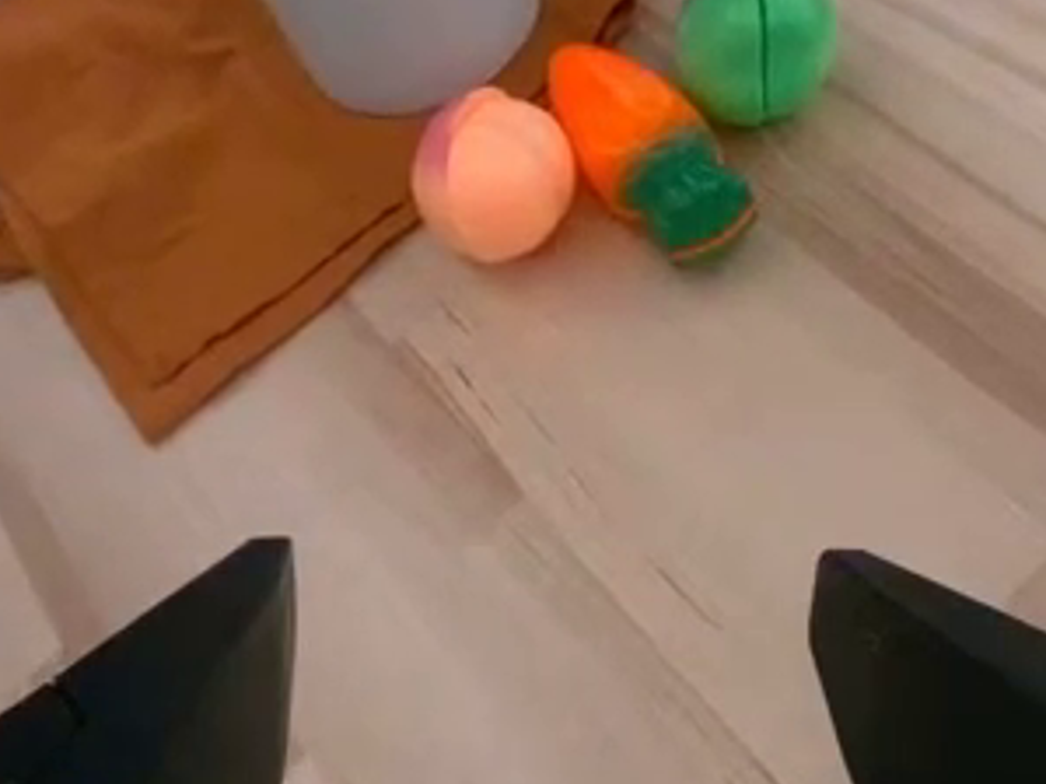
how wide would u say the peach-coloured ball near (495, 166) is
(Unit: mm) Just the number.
50
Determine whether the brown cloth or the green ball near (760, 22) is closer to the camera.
green ball
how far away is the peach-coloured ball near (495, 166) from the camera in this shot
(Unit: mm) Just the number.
336
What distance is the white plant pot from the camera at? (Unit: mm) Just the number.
370
